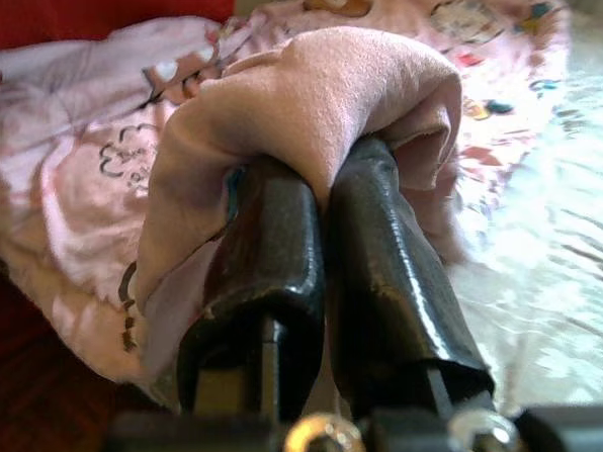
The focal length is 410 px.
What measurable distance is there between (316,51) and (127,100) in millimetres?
571

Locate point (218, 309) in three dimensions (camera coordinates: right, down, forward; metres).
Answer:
(-0.016, 0.016, 0.077)

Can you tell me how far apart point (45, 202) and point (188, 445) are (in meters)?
0.49

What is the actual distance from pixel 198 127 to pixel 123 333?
1.289 ft

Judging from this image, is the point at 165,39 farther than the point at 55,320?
Yes

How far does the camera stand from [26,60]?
573 millimetres

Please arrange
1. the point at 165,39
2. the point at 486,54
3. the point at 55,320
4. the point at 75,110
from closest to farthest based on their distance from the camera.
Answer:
the point at 55,320 < the point at 75,110 < the point at 165,39 < the point at 486,54

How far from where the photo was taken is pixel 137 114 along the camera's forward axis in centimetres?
56.4

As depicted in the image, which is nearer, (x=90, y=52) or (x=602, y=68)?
(x=90, y=52)

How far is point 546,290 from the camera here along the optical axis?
49.5 cm

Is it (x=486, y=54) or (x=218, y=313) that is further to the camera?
(x=486, y=54)

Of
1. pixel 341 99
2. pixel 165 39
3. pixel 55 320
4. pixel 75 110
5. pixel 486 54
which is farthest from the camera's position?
pixel 486 54

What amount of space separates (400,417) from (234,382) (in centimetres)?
3.2

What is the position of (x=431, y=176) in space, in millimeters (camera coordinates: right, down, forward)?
(38, -14, 117)

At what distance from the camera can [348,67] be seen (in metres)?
0.08

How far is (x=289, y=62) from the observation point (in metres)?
0.08

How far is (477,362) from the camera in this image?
0.08 metres

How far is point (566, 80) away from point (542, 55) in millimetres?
83

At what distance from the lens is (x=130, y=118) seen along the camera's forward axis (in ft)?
1.82

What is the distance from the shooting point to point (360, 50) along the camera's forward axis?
84mm

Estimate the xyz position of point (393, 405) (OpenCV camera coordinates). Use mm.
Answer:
(19, 38, 85)

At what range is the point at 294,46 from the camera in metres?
0.08

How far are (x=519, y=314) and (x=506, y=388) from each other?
9.8 cm
